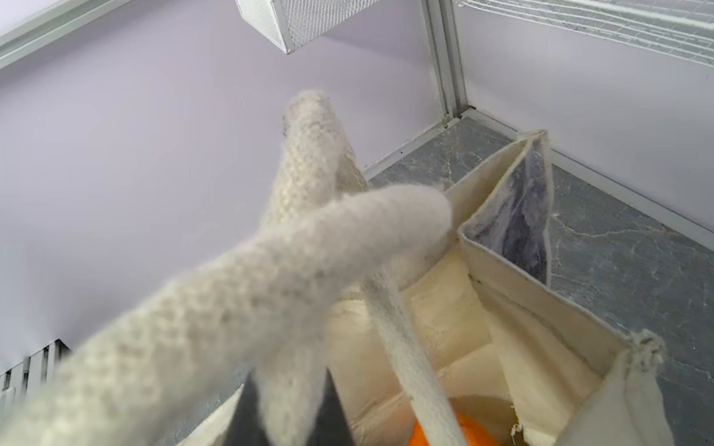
Operator: Depth of the point at x=547, y=102 from the viewer? (in mm)
Robot: 619 mm
Operator: Depth comparison between the point at x=278, y=387 and the point at x=162, y=137: which is farther?
Robot: The point at x=162, y=137
Operator: Please give distance of the point at x=547, y=102 from the point at x=182, y=61. (in mm)
Robot: 482 mm
Operator: Which sits closer to the camera, the point at x=524, y=35 or the point at x=28, y=180, in this frame?
Robot: The point at x=28, y=180
Operator: Is the point at x=87, y=31 out past 800 mm from the camera?
Robot: No
Operator: Calculate the distance from the point at x=28, y=180 to the point at x=524, y=35. (in mm)
Robot: 655 mm
Operator: Let me know the depth of the point at x=182, y=61. (in mm)
Robot: 520 mm
